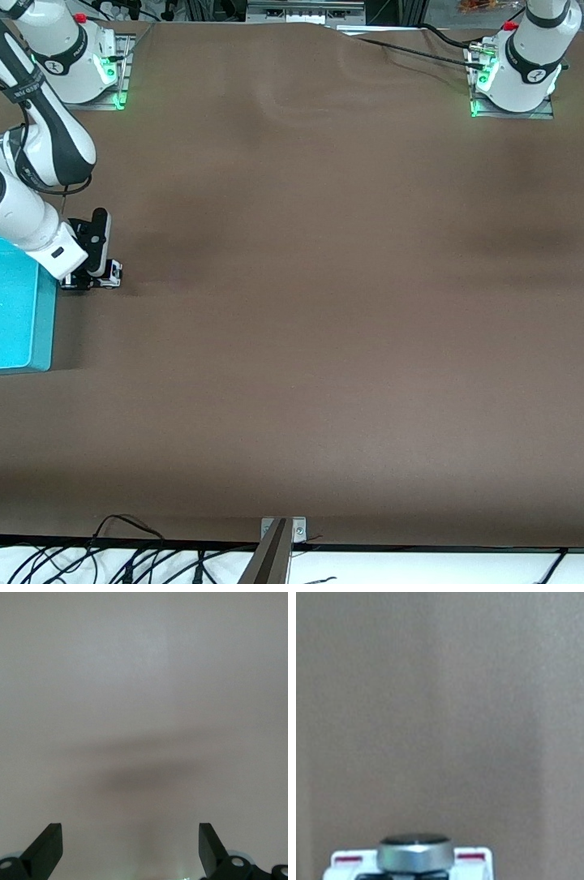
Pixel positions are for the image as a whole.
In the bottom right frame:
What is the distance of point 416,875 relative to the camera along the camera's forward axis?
0.125 metres

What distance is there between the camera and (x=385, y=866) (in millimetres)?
126

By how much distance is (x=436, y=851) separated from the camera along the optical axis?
4.91 inches

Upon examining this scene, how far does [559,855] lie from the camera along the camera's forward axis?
14.6 cm
